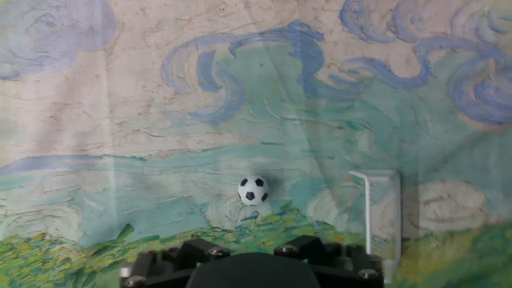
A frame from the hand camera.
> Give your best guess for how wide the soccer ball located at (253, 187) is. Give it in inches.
1.3 inches
